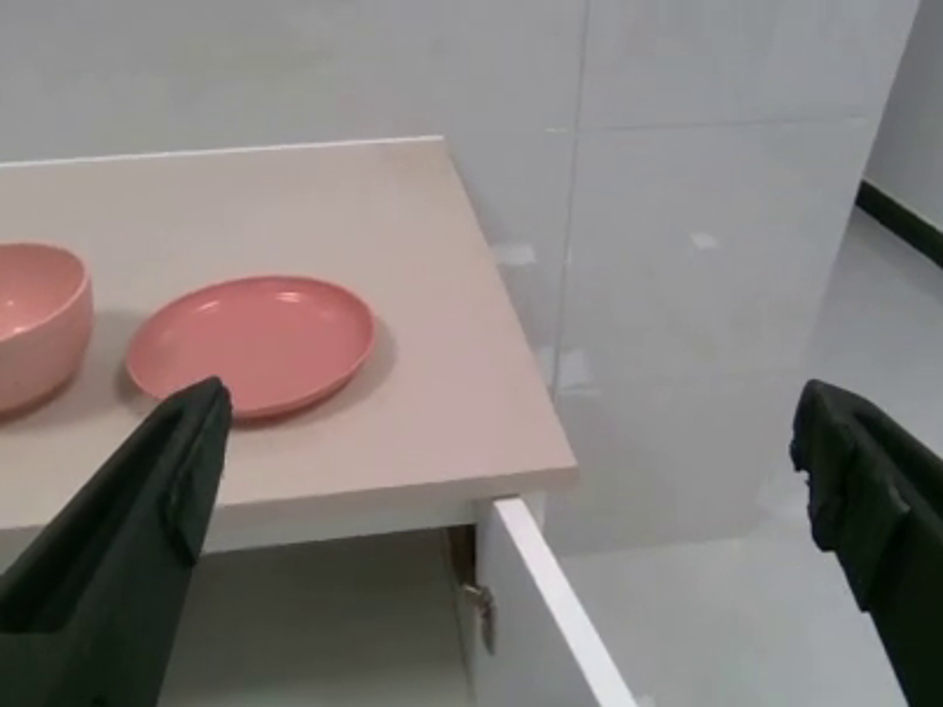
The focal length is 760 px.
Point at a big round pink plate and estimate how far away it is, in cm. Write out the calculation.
Pixel: (272, 331)
Edge pixels: (129, 348), (370, 348)
Apparent size = 370 - 129 = 241 px
Real size ≈ 16.7 cm
Distance from the camera = focal length · real size / apparent size = 760 · 16.7 / 241 = 52.7 cm
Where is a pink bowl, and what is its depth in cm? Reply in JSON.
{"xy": [3, 307], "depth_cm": 54.1}
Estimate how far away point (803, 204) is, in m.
1.03
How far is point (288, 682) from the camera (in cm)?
74.1
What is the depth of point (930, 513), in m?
0.09
